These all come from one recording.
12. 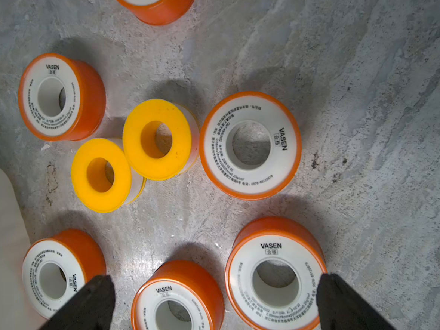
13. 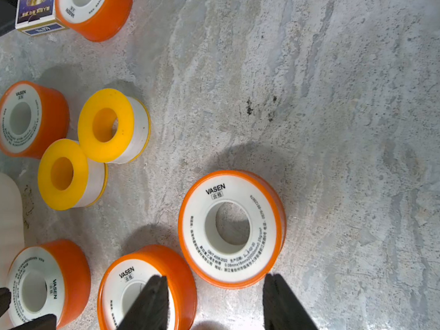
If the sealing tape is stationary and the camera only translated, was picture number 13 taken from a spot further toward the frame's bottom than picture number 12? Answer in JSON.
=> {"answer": "no"}
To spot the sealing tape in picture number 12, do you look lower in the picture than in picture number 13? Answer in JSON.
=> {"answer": "no"}
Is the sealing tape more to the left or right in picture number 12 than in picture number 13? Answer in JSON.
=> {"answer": "left"}
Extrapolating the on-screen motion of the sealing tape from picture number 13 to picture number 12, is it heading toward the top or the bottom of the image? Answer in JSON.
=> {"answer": "the top"}
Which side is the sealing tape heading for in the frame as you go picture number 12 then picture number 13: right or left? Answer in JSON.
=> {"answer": "right"}
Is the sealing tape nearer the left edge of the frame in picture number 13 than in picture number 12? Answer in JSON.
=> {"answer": "no"}
